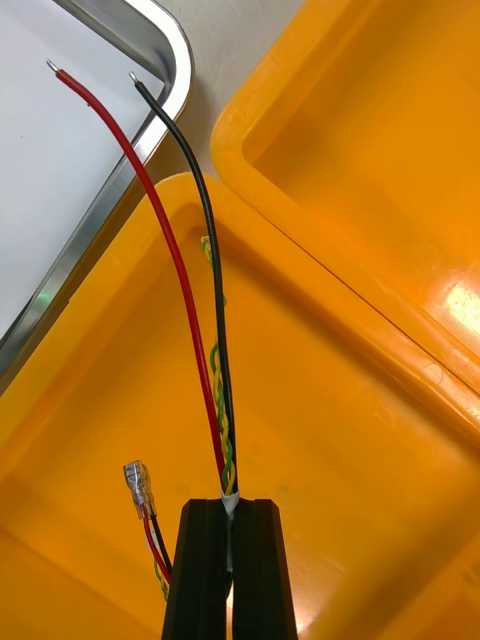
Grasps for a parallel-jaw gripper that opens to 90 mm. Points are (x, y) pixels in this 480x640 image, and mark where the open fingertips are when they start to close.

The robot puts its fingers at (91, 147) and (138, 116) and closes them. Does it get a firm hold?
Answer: Yes

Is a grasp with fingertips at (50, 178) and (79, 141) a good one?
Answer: No

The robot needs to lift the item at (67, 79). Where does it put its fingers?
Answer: [[76, 119], [107, 83]]

